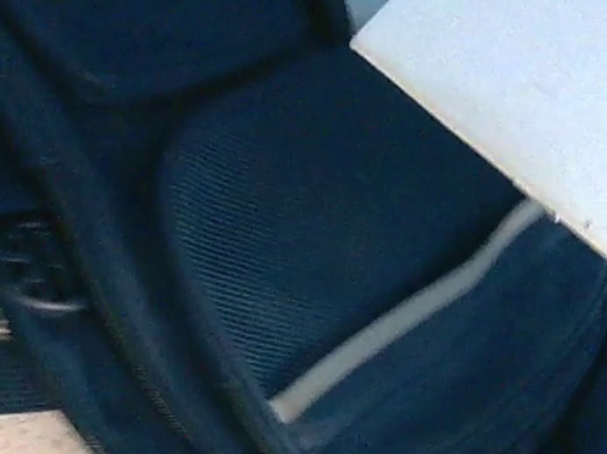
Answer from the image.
Query: Could you estimate how far point 132,146 is from the camera in m?
Result: The picture puts point 132,146 at a depth of 0.223 m.
Query: Could you estimate how far point 214,340 is from the camera in m?
Result: The picture puts point 214,340 at a depth of 0.213 m.
Query: Could you estimate how far point 400,44 is from the camera in m?
Result: The picture puts point 400,44 at a depth of 0.139 m.
Query: Could you estimate how far point 214,265 is from the camera in m?
Result: The picture puts point 214,265 at a depth of 0.217 m.
Query: Could you estimate how far point 535,72 is from the camera in m?
Result: The picture puts point 535,72 at a depth of 0.140 m.
Query: Could you estimate how far point 30,349 is from the camera in m?
Result: The picture puts point 30,349 at a depth of 0.205 m.
Query: I need the actual distance from point 30,349 to point 214,340, not the on-screen one. Give it in m.
Result: The segment joining point 30,349 and point 214,340 has a length of 0.056 m.
